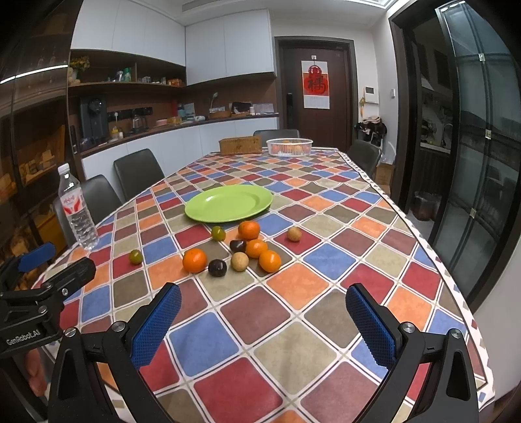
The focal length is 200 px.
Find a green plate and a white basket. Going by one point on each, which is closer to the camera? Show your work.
Green plate: pixel (228, 203), depth ~ 51.4 cm
White basket: pixel (279, 147), depth ~ 100.0 cm
Comparison: 51.4 < 100.0
Closer: green plate
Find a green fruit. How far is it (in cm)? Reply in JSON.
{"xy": [218, 232], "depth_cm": 36.6}
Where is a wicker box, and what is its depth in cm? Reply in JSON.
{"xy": [241, 144], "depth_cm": 112.9}
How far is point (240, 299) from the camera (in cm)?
25.4
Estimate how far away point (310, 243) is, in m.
0.35
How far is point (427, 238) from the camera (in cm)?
144.2
